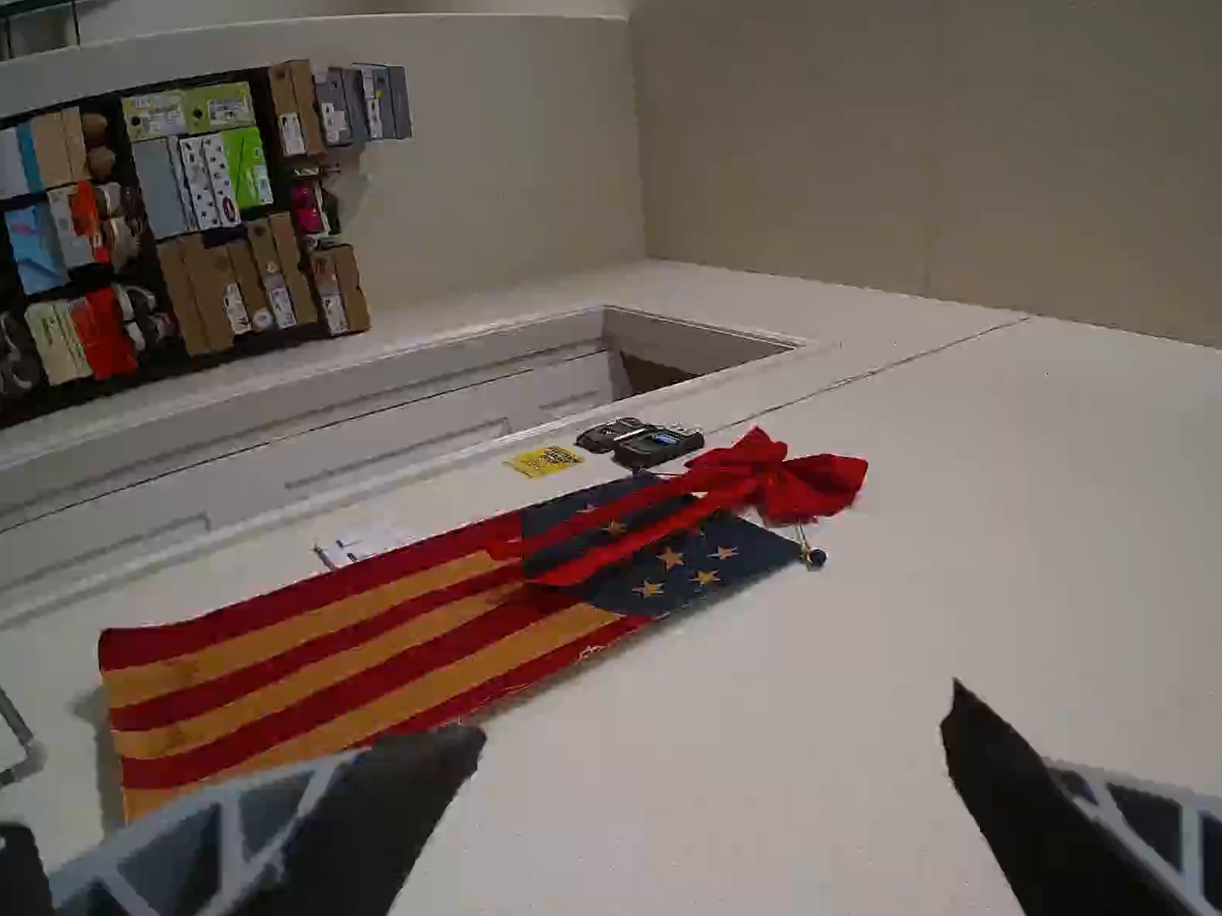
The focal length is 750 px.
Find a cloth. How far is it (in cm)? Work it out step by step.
Location: (412, 636)
Edge pixels: (111, 727), (764, 528)
Span in pixels = sqrt((764 - 111)**2 + (727 - 528)**2) = 683 px
Physical span ~ 73.4 cm
Depth = focal length * physical span / span in pixels = 750 * 73.4 / 683 = 80.6 cm
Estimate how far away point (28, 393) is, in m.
1.592
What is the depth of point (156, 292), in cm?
172.3
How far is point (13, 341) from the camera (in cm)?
153.6
